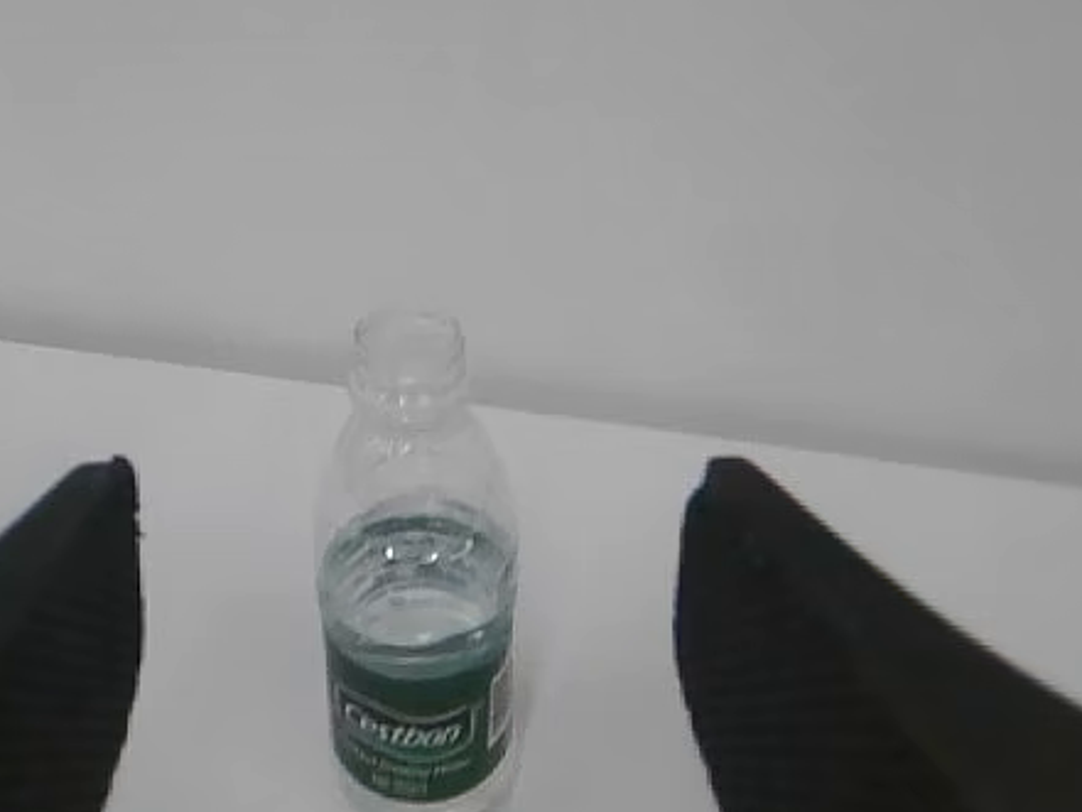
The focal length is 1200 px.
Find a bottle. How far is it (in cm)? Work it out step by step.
Pixel: (420, 693)
Endpoints: (317, 573), (516, 576)
Span in the image = sqrt((516 - 317)**2 + (576 - 573)**2) = 199 px
Actual span ~ 5.7 cm
Distance from the camera = focal length * actual span / span in the image = 1200 * 5.7 / 199 = 34.4 cm
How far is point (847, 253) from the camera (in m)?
0.501
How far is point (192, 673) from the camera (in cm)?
43.7
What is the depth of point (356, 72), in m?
0.510
